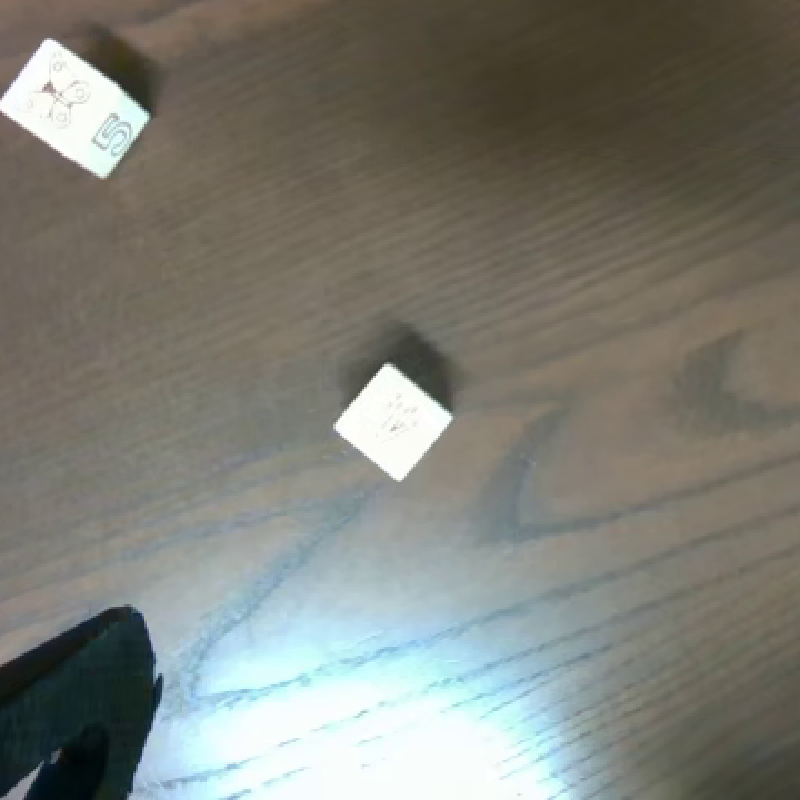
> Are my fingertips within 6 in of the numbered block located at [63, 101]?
No
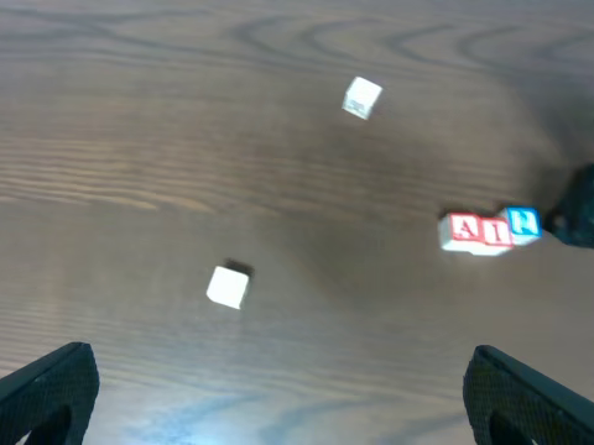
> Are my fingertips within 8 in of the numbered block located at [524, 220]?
No
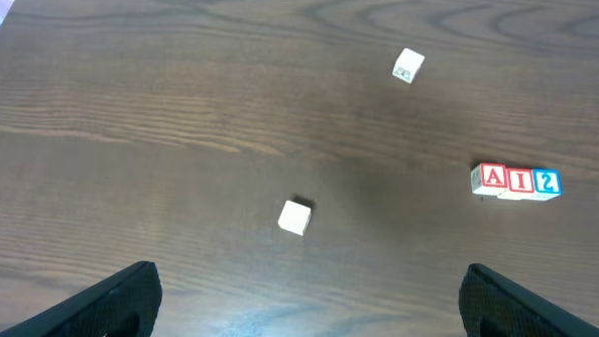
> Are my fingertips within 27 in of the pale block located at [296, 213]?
Yes
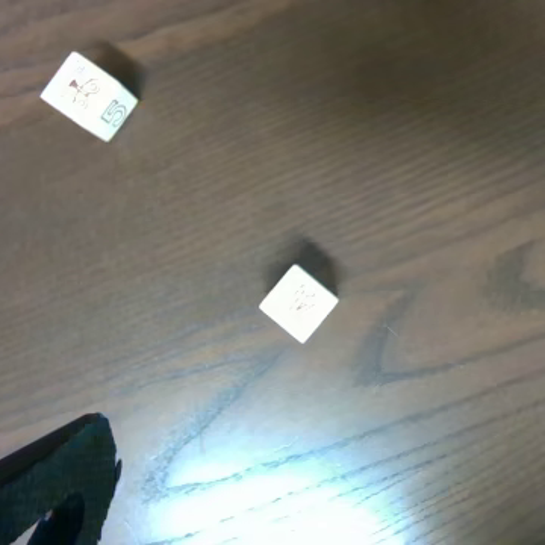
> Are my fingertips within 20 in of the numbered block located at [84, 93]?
Yes
